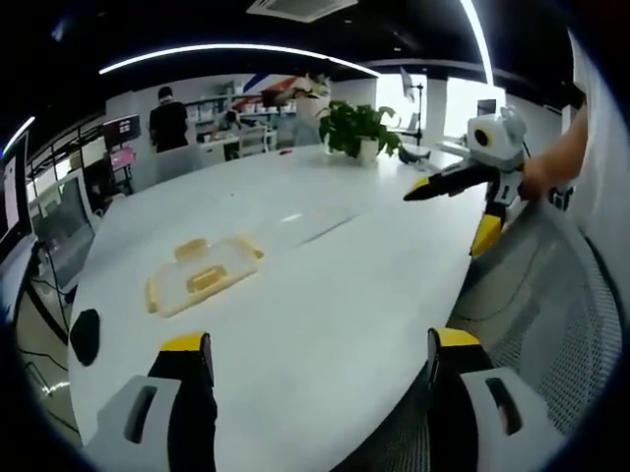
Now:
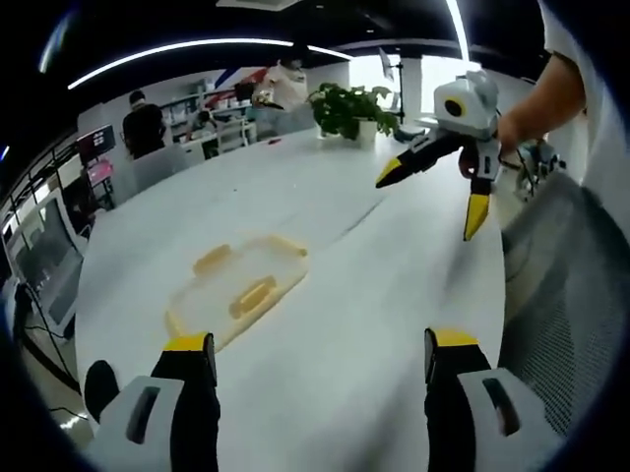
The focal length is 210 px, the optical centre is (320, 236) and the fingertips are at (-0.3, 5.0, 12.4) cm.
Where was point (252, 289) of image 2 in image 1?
[205, 273]
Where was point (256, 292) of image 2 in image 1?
[208, 276]
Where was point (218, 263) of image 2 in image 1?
[194, 251]
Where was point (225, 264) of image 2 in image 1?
[201, 253]
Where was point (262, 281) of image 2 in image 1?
[213, 268]
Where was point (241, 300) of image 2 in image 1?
[194, 279]
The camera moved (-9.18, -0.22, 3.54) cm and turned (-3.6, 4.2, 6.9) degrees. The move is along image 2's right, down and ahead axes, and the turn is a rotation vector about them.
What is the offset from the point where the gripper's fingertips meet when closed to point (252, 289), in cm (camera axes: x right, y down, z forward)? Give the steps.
In image 1: (205, 273)
Lens distortion: too large to triangulate
Estimated depth ≈ 19.4 cm
Right of the camera ≈ -6.7 cm
Down from the camera ≈ 5.2 cm
Offset = (right, down, depth) - fingertips = (-6.7, 5.2, 19.4) - (-0.3, 5.0, 12.4) = (-6.4, 0.2, 7.0) cm
Would the fingertips close on that exact spot? no
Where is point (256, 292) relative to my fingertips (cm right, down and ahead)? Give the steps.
In image 1: (208, 276)
Lens distortion: too large to triangulate
Estimated depth ≈ 19.5 cm
Right of the camera ≈ -6.4 cm
Down from the camera ≈ 5.5 cm
Offset = (right, down, depth) - fingertips = (-6.4, 5.5, 19.5) - (-0.3, 5.0, 12.4) = (-6.1, 0.5, 7.1) cm
Would the fingertips close on that exact spot? no
